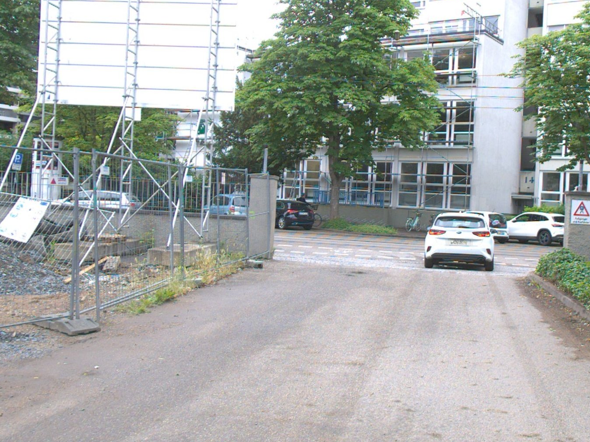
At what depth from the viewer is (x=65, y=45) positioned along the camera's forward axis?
17.6 meters

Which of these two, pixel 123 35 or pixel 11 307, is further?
pixel 123 35

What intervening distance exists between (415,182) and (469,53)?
8780 millimetres

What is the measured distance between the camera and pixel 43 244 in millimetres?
14822

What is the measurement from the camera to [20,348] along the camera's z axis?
7143 millimetres

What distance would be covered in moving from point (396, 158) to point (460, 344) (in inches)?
1528

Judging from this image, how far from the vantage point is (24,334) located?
25.2 feet

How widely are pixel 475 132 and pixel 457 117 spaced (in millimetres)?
9185

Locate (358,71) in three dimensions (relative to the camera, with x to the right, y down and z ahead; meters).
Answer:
(3.45, -7.75, 38.08)

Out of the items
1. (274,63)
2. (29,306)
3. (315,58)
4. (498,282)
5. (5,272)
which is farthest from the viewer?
(274,63)

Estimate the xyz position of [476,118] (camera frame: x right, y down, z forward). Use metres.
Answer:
(11.18, -6.01, 42.72)

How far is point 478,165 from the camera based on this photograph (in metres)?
42.9

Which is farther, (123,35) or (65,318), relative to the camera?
(123,35)

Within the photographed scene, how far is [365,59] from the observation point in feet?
109

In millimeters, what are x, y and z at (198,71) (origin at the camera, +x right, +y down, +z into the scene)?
(-2318, -3438, 17099)

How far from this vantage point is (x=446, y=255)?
1795 cm

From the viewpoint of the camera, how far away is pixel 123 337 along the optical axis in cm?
781

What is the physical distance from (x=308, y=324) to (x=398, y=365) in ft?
7.25

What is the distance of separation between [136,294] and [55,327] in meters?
2.30

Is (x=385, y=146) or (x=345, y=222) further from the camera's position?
(x=385, y=146)

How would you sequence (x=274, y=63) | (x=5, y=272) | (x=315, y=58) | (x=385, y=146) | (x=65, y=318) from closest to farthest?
(x=65, y=318)
(x=5, y=272)
(x=315, y=58)
(x=274, y=63)
(x=385, y=146)

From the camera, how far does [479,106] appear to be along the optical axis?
140 feet

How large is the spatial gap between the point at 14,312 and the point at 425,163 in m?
38.3
